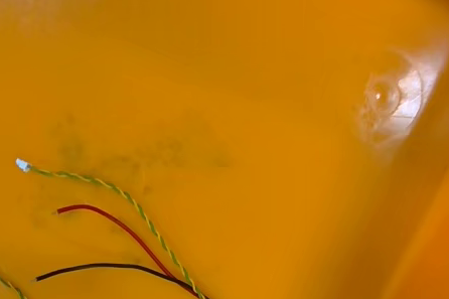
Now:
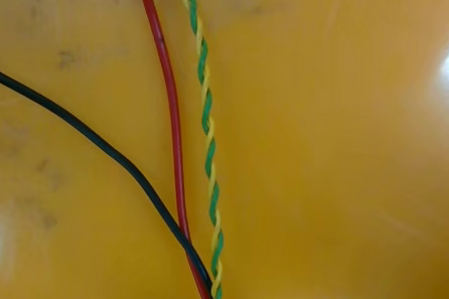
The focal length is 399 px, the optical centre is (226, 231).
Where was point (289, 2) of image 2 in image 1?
[239, 161]
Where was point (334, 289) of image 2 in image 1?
[277, 282]
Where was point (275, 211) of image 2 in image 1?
[244, 247]
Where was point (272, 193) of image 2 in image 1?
[241, 239]
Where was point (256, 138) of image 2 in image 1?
[231, 215]
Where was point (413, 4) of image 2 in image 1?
[290, 157]
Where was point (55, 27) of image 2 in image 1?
[142, 178]
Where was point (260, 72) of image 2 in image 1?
[230, 189]
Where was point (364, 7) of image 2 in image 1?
[271, 160]
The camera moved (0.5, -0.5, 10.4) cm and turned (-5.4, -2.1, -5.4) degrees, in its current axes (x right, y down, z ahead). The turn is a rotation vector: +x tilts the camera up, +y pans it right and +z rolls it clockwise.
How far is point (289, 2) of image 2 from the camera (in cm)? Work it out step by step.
Match in image 1: (239, 161)
Lens distortion: small
Without the rotation = (239, 161) rotated by (5.4, 2.1, 5.4) degrees = (263, 124)
Shift in y = 124 - 2 = 122 px
Pixels from centre = 124 - 231 = -107 px
Depth = (focal length * move down - pixels from centre * move ahead) / shift = (399 * (-0.5) - (-107) * 10.4) / 122 = (-199.5 - (-1112.8)) / 122 = 913.3 / 122 = 7.5 cm
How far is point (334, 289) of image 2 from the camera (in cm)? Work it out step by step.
Match in image 1: (277, 282)
Lens distortion: small
Without the rotation = (277, 282) rotated by (5.4, 2.1, 5.4) degrees = (288, 250)
Shift in x = 288 - 334 = -46 px
Pixels from centre = 288 - 226 = 62 px
Depth = (focal length * move right - pixels from centre * move ahead) / shift = (399 * 0.5 - 62 * 10.4) / (-46) = (199.5 - 644.8) / (-46) = -445.3 / (-46) = 9.7 cm
